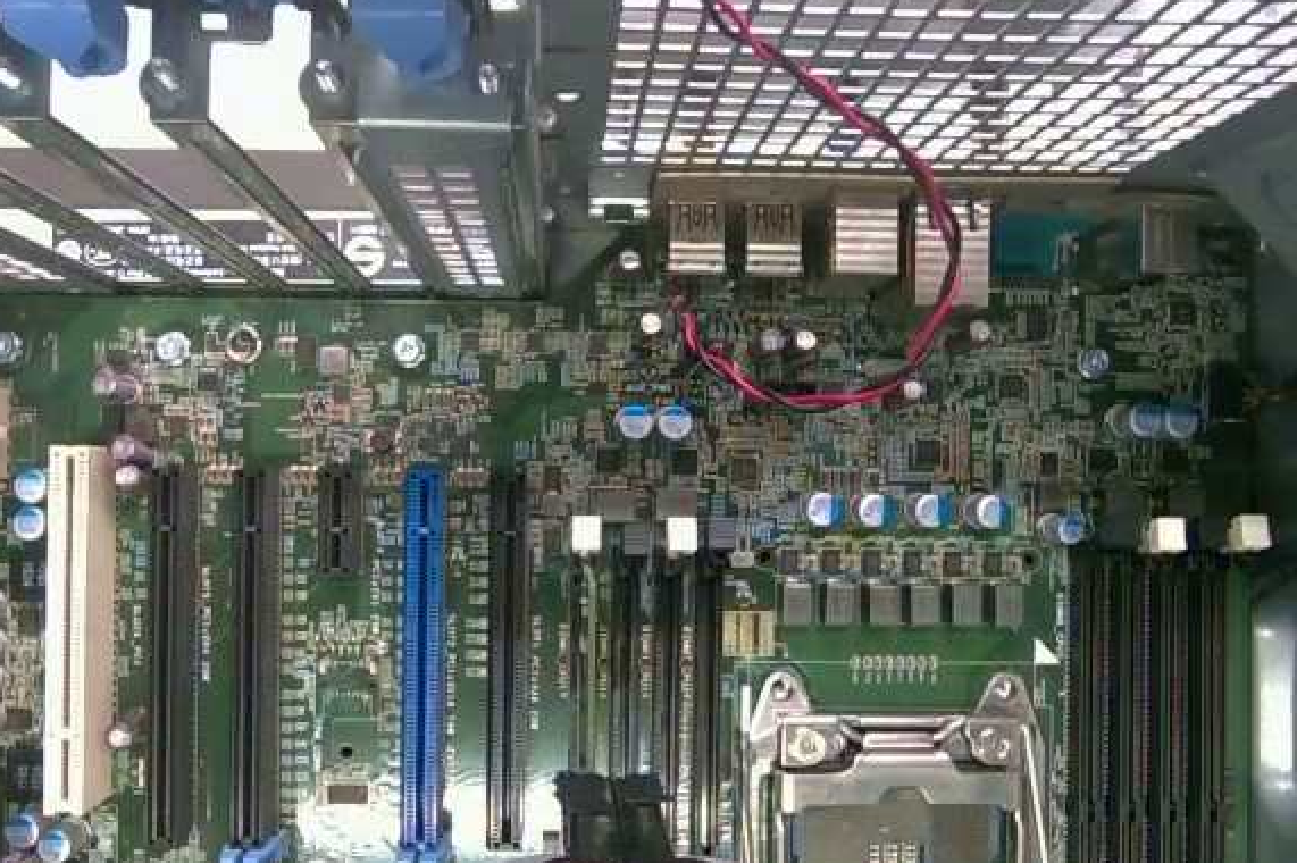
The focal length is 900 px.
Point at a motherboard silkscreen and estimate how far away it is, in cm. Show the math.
Pixel: (325, 423)
Edges: (117, 614), (1232, 605)
Span in pixels = sqrt((1232 - 117)**2 + (614 - 605)**2) = 1115 px
Physical span ~ 28.0 cm
Depth = focal length * physical span / span in pixels = 900 * 28.0 / 1115 = 22.6 cm
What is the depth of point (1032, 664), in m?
0.225
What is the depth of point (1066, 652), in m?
0.225
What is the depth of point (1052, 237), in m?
0.217
